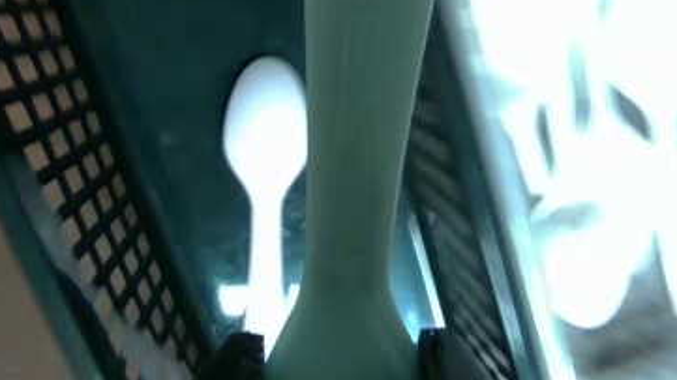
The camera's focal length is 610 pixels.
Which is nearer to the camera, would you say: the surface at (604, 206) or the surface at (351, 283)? the surface at (351, 283)
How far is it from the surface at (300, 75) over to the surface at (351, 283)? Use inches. approx. 6.4 inches
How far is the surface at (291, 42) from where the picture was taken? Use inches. approx. 9.2 inches
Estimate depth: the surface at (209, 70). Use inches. approx. 9.2 inches
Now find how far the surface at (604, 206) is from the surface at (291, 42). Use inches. approx. 6.0 inches
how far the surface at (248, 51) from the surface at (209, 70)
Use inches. approx. 0.7 inches
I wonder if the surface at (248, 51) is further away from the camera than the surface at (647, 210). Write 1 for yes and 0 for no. 0
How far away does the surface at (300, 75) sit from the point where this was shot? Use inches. approx. 9.4 inches
